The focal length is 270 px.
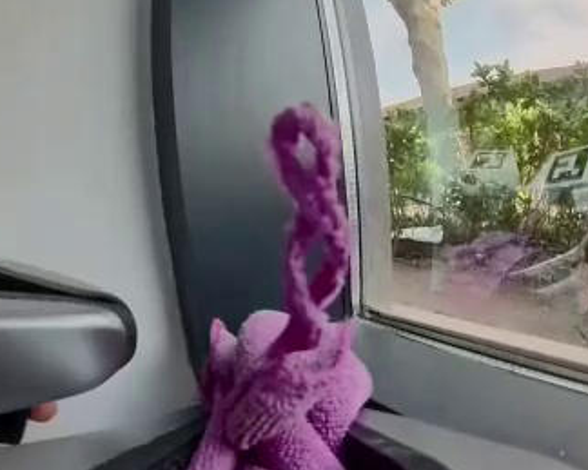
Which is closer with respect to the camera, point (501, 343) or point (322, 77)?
point (501, 343)

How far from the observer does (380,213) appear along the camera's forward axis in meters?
0.20

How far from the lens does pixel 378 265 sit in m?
0.21

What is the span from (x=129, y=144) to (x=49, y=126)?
0.05 meters

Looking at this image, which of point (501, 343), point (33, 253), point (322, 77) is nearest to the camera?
point (33, 253)

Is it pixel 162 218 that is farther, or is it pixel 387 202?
pixel 387 202

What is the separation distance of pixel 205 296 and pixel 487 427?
0.14 m

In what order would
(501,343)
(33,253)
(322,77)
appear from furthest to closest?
(322,77) → (501,343) → (33,253)

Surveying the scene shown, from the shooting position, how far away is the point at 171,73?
11.9 centimetres

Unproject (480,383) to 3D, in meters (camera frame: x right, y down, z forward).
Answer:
(0.092, 0.070, 0.109)

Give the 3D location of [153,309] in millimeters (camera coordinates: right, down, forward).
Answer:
(-88, 45, 154)

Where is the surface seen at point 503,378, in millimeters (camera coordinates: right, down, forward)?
(107, 69, 109)

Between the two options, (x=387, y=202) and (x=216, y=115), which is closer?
(x=216, y=115)

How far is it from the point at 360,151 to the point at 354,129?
0.02 metres

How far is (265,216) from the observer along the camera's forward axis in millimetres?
154

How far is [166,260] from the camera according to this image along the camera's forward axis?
15.9 centimetres

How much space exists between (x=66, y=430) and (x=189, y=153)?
18.5 cm

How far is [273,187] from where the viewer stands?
15.6cm

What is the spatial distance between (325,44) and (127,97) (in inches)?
5.50

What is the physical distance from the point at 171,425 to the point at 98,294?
0.163 feet

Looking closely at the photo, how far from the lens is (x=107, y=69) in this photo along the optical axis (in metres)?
0.13

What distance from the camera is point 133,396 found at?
143mm

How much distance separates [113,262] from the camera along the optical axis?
14.0 centimetres
